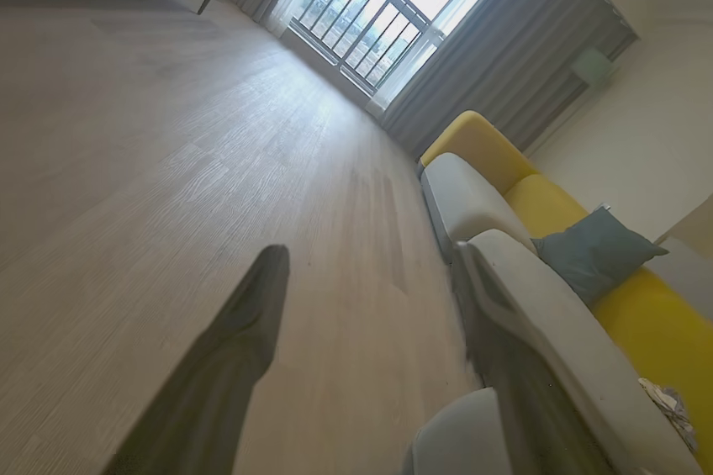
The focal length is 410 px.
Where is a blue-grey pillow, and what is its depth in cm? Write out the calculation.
Pixel: (596, 253)
Endpoints: (580, 221), (622, 281)
Apparent span = √((622 - 580)² + (281 - 221)²) = 73 px
Real span ≈ 34.8 cm
Distance from the camera = focal length × real span / apparent span = 410 × 34.8 / 73 = 195.5 cm
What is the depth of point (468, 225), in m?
1.976
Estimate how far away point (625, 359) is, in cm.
141.3
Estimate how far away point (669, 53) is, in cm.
308.6
